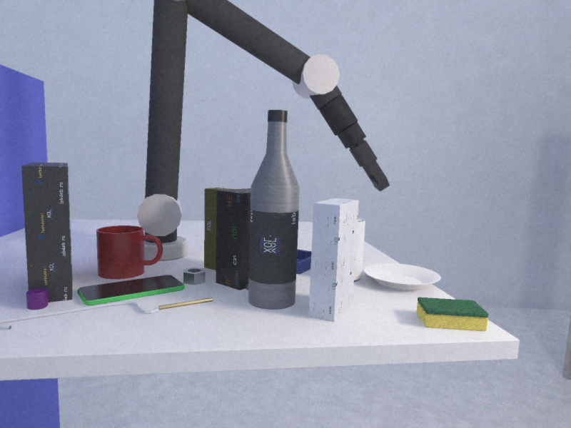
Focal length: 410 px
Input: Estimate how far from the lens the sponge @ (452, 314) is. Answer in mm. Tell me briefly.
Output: Around 576 mm.
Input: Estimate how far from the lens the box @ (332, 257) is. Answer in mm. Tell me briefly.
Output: Around 581 mm.
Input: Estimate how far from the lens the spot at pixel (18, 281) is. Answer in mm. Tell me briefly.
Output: Around 721 mm.
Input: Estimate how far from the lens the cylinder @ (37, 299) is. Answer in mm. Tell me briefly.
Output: Around 596 mm.
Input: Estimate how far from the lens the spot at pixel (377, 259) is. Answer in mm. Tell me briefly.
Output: Around 968 mm.
